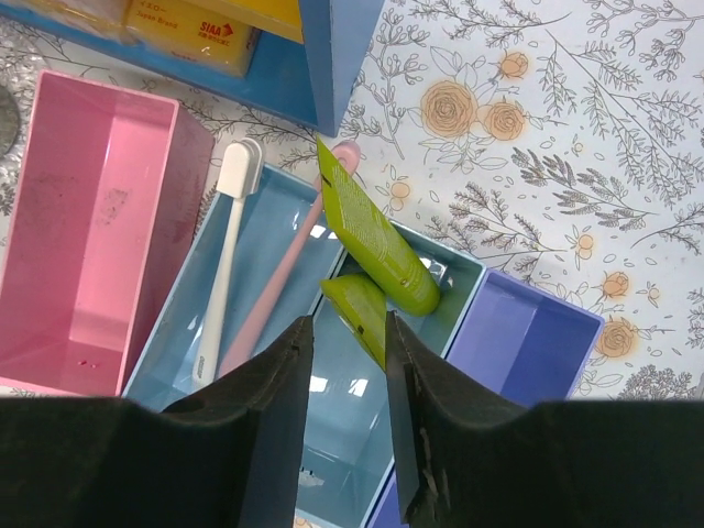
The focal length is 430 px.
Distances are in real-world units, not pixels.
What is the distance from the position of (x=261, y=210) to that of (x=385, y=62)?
0.134m

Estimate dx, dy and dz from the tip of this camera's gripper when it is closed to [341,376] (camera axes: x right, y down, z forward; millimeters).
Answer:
(-6, 56, 152)

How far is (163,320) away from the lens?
23.3cm

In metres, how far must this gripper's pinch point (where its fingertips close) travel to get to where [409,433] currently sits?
0.072

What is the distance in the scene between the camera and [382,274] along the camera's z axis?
0.747 ft

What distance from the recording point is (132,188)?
0.293m

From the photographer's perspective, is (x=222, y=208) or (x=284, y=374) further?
(x=222, y=208)

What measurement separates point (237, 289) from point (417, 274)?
0.128 metres

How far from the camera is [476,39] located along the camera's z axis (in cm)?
29.9

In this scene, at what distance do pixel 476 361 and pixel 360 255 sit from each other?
14.4 centimetres

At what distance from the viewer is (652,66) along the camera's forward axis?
304mm

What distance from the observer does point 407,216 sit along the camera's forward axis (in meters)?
0.304

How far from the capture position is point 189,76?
28.4 centimetres

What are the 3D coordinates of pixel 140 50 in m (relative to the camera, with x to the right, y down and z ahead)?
(-0.137, -0.141, 0.276)

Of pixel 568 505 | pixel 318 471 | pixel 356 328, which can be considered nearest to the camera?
pixel 568 505

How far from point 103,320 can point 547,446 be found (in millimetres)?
324

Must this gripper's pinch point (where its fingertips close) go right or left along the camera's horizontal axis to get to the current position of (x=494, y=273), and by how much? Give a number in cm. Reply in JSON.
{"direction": "right", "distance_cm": 7.8}

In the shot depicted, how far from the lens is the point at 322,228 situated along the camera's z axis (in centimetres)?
29.6

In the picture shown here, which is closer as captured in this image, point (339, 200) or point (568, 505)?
point (568, 505)

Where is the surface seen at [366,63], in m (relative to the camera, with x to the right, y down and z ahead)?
(0.010, -0.142, 0.298)

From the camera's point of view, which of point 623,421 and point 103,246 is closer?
point 623,421

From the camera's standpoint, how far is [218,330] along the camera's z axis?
10.56 inches

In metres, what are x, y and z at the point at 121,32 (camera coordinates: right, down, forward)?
(-0.139, -0.142, 0.257)

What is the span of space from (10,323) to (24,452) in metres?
0.264

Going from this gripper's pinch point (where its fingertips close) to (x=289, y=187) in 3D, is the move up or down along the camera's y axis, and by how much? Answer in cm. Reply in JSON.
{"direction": "up", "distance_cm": 7.1}

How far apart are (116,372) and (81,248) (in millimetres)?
89

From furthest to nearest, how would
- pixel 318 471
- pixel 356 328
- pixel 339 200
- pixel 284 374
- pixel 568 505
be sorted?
pixel 318 471
pixel 356 328
pixel 339 200
pixel 284 374
pixel 568 505
